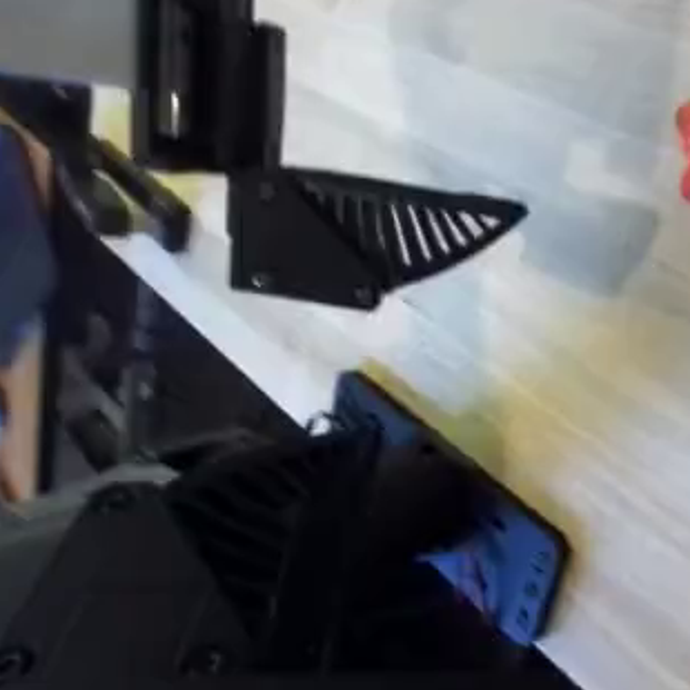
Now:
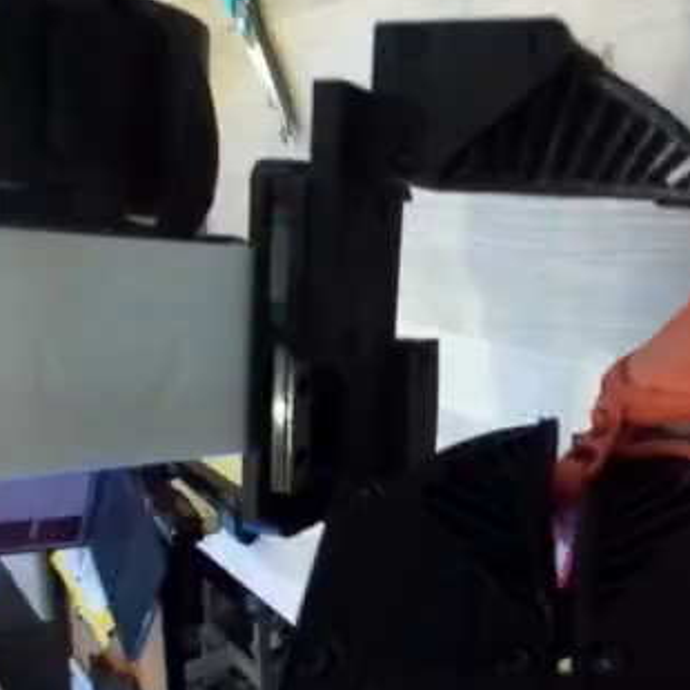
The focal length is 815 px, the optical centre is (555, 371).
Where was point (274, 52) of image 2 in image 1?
out of view
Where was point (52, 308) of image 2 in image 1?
out of view
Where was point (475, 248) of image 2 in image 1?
out of view
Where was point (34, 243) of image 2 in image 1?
out of view
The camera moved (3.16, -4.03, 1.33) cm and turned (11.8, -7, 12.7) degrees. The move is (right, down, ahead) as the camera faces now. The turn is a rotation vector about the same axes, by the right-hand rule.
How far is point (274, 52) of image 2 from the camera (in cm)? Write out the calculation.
Match in image 1: out of view, so can't triangulate
Estimated depth ≈ 55.5 cm
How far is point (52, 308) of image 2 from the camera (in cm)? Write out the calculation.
Match in image 1: out of view, so can't triangulate
Estimated depth ≈ 18.5 cm
